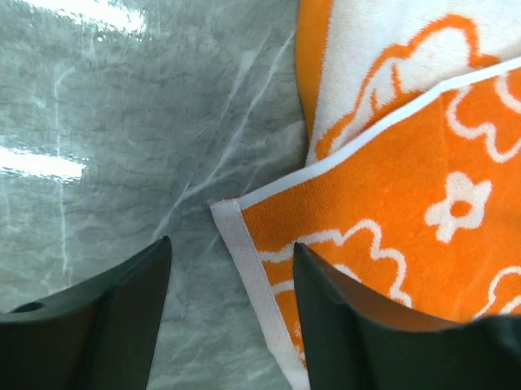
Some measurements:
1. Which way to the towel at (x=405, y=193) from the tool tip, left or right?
Right, I think.
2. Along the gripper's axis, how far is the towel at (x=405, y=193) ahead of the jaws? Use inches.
Estimated 2.3 inches.
